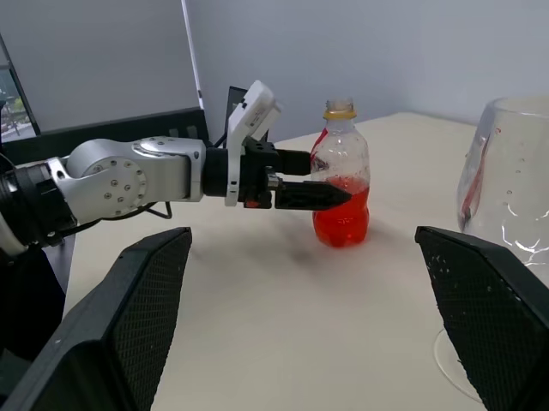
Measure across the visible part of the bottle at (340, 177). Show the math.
True size ≈ 15.0 cm
Edges: (340, 99), (340, 247)
Size in pixels = 247 - 99 = 148 px
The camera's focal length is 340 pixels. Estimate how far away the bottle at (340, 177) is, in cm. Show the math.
Depth = focal length · true size / size in pixels = 340 · 15.0 / 148 = 34.5 cm
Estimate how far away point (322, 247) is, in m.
0.37
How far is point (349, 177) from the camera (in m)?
0.32
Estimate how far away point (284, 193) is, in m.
0.31
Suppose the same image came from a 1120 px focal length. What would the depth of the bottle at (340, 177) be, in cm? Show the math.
Depth = focal length · true size / size in pixels = 1120 · 15.0 / 148 = 113.5 cm
